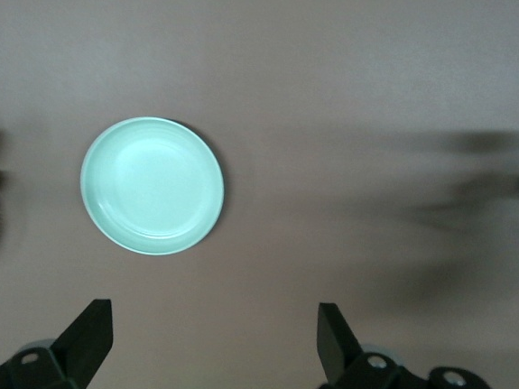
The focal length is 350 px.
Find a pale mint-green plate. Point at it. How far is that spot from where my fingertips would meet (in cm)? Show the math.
Where the fingertips would meet: pixel (215, 322), depth ≈ 16.4 cm
Pale mint-green plate: pixel (153, 188), depth ≈ 51.1 cm
Ahead = object depth - fingertip depth = 51.1 - 16.4 = 34.7 cm
Right of the fingertips ≈ -11.2 cm
Down from the fingertips ≈ -6.5 cm
Straight-line distance = sqrt(ahead^2 + right^2 + down^2) = sqrt(34.7^2 + (-11.2)^2 + (-6.5)^2) = 37.0 cm
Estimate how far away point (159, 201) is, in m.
0.515
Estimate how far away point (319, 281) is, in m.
0.547
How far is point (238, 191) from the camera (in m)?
0.514
